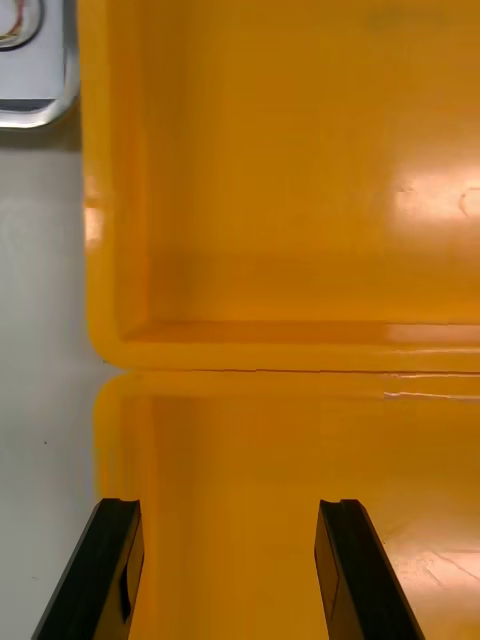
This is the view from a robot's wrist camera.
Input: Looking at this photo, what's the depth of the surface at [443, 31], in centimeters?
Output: 25.7 centimeters.
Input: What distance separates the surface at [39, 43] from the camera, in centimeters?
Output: 26.7 centimeters.
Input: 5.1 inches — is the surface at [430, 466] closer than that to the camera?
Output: No.
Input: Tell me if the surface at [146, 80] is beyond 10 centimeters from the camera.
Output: Yes.
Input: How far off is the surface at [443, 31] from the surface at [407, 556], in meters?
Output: 0.374 meters.
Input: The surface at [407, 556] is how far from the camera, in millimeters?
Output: 300 millimeters.
